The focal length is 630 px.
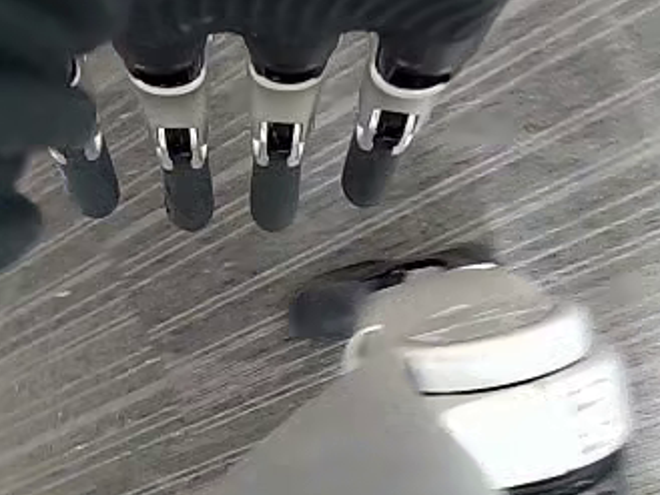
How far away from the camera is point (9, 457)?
68.0 centimetres

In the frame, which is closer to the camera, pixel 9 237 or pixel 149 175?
pixel 9 237

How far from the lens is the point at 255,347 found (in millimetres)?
624

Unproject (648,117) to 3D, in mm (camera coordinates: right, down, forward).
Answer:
(248, -100, 563)

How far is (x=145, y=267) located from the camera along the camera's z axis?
0.64 m

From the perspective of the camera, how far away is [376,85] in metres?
0.15

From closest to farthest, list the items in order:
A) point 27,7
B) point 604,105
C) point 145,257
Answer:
point 27,7, point 604,105, point 145,257

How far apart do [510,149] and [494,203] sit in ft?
0.15

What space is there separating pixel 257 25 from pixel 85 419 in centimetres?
66.1

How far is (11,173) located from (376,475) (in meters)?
0.13

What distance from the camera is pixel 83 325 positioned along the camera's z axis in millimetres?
652

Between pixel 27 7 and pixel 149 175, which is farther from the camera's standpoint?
pixel 149 175

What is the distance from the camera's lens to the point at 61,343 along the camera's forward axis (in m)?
0.66

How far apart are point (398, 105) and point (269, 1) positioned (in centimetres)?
7.3

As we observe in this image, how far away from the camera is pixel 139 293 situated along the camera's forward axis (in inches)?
25.17

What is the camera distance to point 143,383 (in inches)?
25.40

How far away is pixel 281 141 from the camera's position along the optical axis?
174mm

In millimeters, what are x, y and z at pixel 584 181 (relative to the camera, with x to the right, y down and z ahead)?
(206, -52, 573)

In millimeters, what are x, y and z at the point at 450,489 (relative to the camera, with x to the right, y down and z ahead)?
(31, 63, 166)

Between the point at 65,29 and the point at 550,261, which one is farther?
the point at 550,261

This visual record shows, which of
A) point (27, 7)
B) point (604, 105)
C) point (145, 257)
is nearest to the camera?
point (27, 7)

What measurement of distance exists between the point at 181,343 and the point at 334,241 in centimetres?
19.0

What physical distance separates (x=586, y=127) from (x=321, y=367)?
0.30 metres
